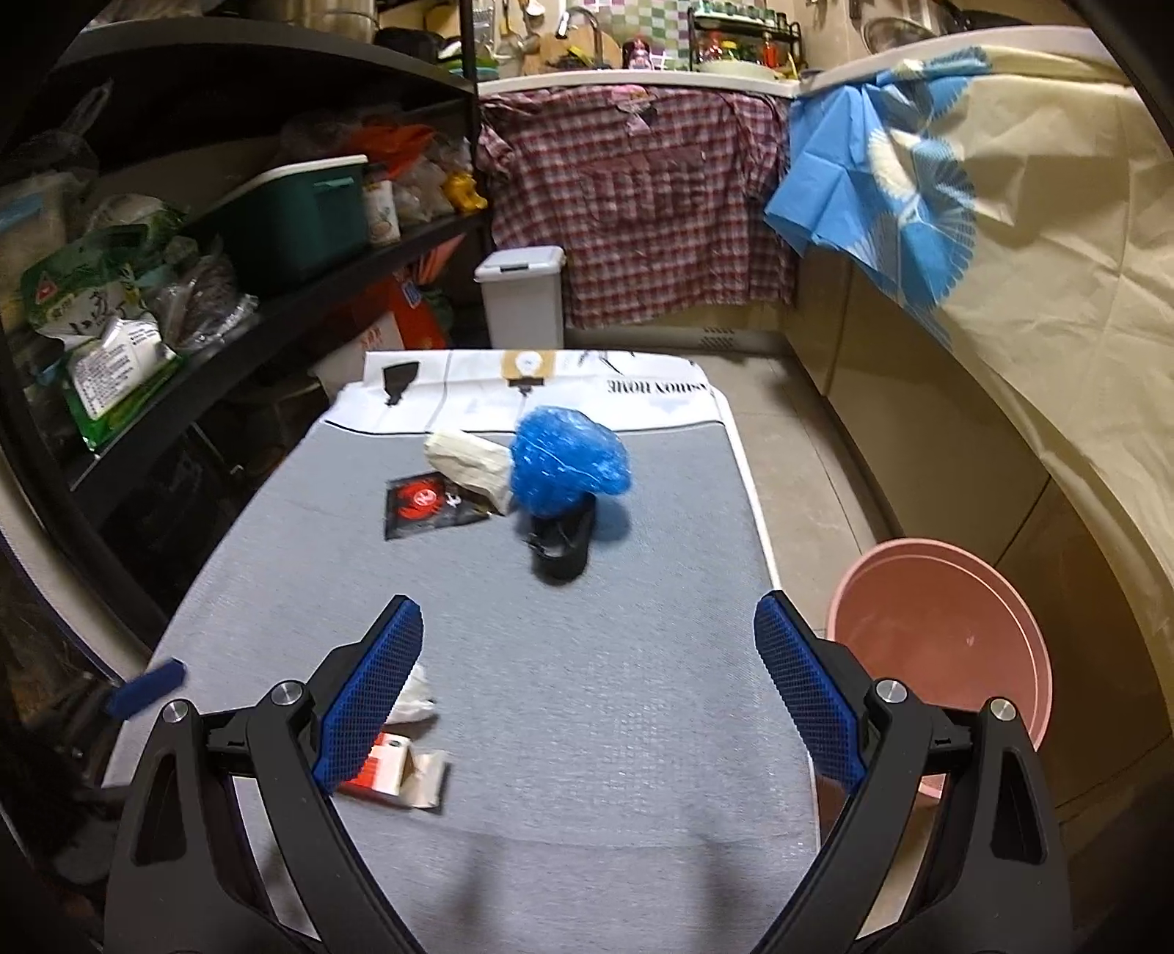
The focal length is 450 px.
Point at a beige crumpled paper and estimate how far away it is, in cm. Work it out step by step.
Position in the image: (472, 459)
Edges: (459, 486), (489, 440)
Size in pixels = √((489 - 459)² + (486 - 440)²) = 55 px
Real size ≈ 4.4 cm
Depth = focal length · real size / size in pixels = 450 · 4.4 / 55 = 36.0 cm
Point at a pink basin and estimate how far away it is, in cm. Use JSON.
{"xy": [946, 654], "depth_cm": 34.2}
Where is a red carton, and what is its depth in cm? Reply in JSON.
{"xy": [382, 770], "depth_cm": 17.3}
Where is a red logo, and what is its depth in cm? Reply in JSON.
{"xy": [429, 503], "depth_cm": 35.4}
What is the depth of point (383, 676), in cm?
8.3
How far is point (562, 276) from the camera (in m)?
1.11
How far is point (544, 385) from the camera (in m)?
0.48
